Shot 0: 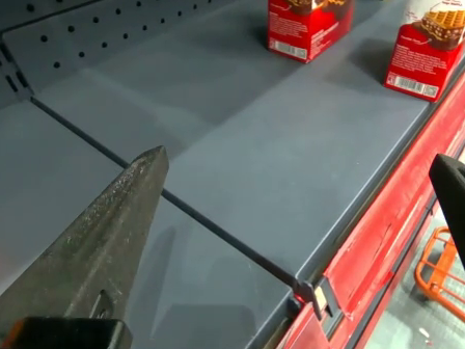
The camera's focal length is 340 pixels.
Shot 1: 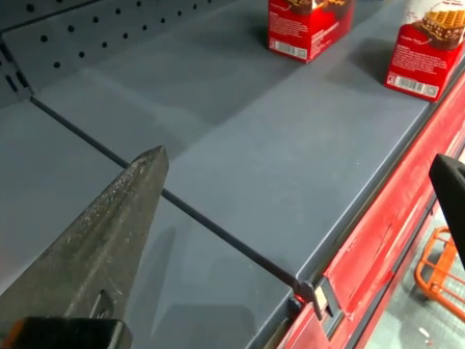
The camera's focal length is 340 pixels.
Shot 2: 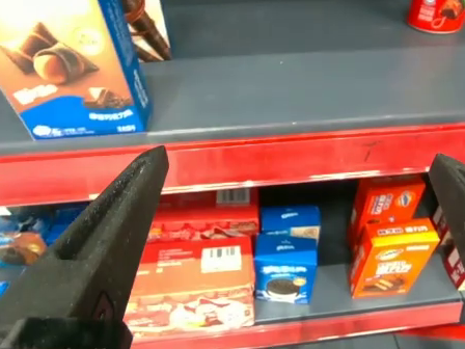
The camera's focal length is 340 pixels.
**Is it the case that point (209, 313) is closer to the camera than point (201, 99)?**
no

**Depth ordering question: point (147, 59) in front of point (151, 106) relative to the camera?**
no

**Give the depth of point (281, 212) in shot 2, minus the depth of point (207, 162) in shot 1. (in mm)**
316 mm

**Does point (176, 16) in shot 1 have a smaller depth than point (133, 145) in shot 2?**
no

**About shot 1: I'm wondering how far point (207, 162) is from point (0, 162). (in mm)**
approximately 140 mm

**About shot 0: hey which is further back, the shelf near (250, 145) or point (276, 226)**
the shelf near (250, 145)

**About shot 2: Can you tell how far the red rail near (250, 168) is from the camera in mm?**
approximately 268 mm

